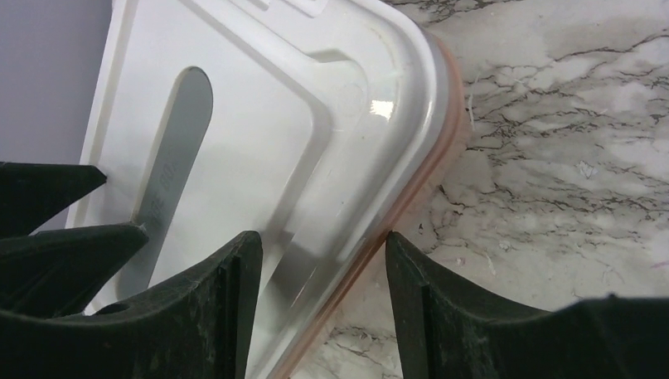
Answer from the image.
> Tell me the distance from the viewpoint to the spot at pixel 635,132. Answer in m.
0.203
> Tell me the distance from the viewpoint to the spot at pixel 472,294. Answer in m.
0.080
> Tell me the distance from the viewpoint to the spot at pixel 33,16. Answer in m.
0.492
